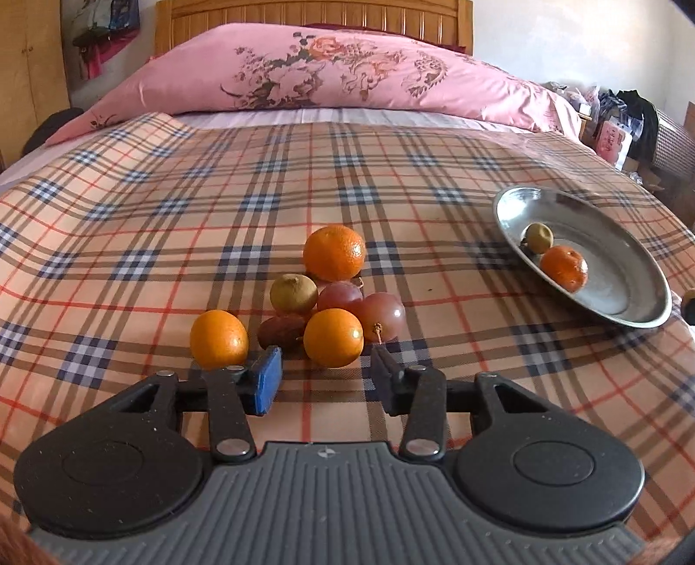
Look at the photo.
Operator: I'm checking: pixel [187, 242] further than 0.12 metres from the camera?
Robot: yes
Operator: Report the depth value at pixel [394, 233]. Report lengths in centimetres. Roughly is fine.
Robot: 27 centimetres
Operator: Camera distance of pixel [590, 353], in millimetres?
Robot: 165 millimetres
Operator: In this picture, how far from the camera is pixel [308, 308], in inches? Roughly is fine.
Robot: 7 inches
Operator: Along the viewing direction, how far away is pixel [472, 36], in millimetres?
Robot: 1470 millimetres
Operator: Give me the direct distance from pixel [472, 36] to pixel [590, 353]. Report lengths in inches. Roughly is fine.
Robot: 84 inches
